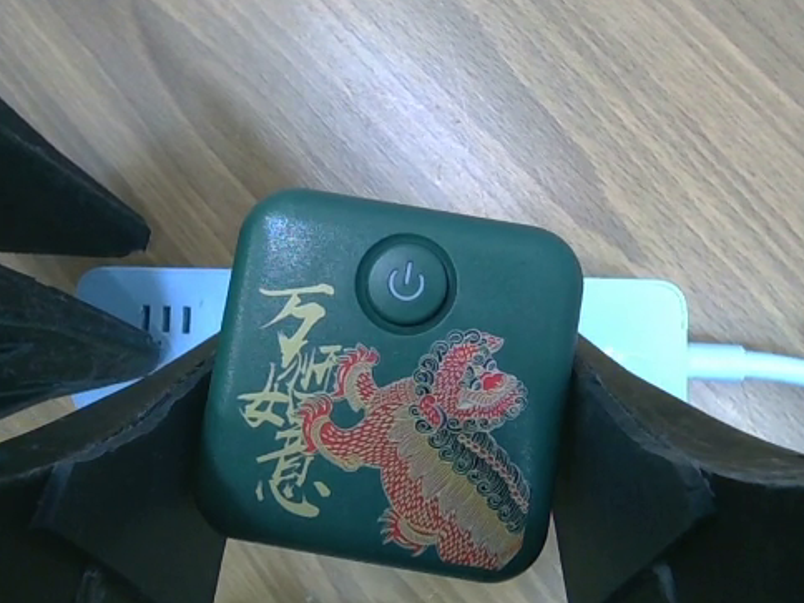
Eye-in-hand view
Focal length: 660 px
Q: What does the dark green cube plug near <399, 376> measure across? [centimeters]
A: 5.5 cm
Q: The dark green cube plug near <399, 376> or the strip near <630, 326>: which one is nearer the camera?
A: the dark green cube plug
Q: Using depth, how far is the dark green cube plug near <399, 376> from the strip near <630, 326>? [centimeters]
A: 8.6 cm
